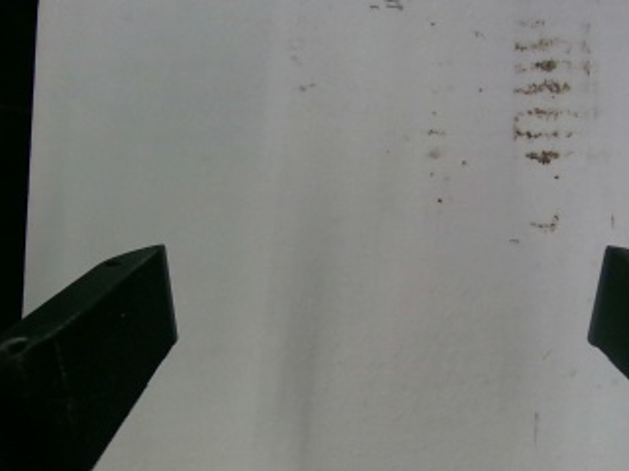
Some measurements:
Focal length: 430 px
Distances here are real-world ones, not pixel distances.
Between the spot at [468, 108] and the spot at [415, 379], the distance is 132 mm.
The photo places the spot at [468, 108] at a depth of 201 mm.
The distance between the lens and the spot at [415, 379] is 199 mm.
